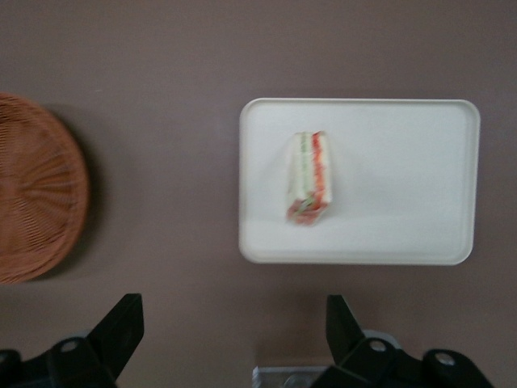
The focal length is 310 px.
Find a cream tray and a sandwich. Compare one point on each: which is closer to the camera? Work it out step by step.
Cream tray: pixel (404, 186), depth ~ 50.8 cm
Sandwich: pixel (307, 177), depth ~ 43.7 cm
Comparison: 43.7 < 50.8
Closer: sandwich
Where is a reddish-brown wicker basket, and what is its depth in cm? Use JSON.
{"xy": [32, 198], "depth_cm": 51.3}
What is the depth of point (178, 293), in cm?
53.2
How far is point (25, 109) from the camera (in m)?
0.469
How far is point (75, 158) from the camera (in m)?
0.463
